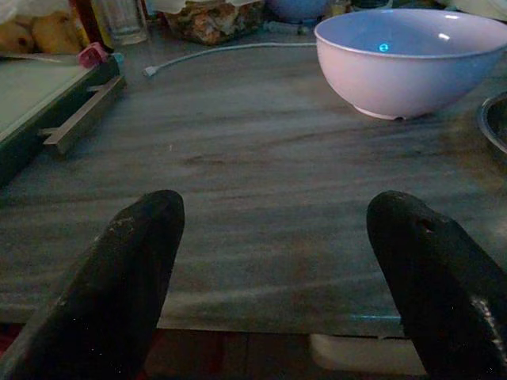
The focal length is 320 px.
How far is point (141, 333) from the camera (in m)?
0.07
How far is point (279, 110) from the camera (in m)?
0.28
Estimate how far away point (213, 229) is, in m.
0.18
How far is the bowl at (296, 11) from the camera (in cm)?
50.5
